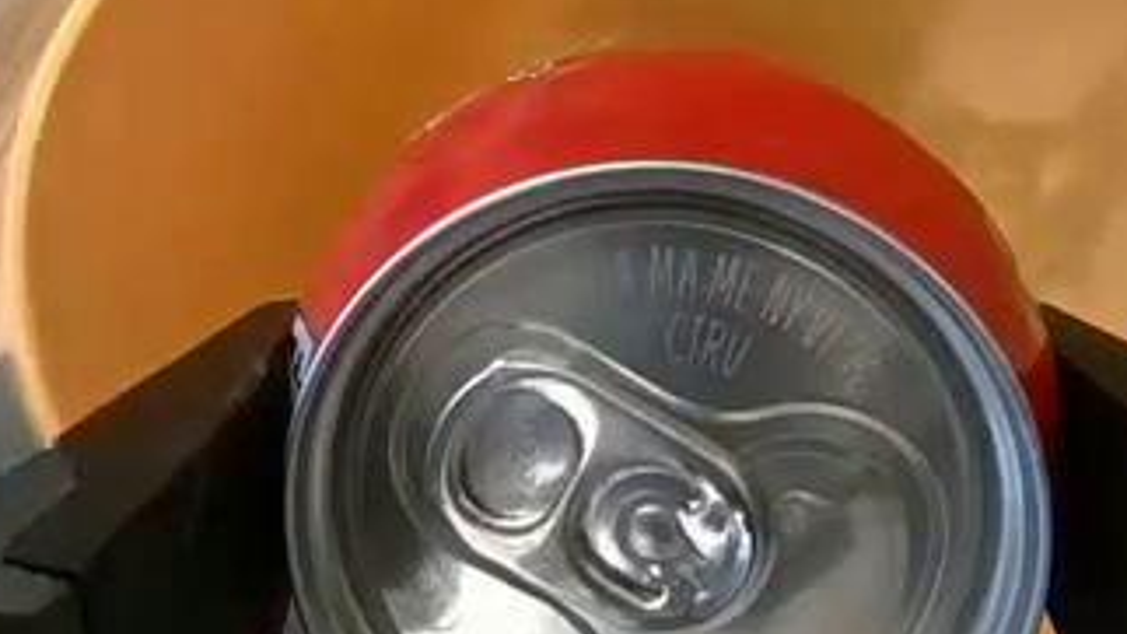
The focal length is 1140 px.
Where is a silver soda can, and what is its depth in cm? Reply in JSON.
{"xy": [670, 467], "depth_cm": 7.6}
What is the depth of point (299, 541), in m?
0.080
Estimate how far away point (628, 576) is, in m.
0.077
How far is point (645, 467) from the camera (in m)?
0.076
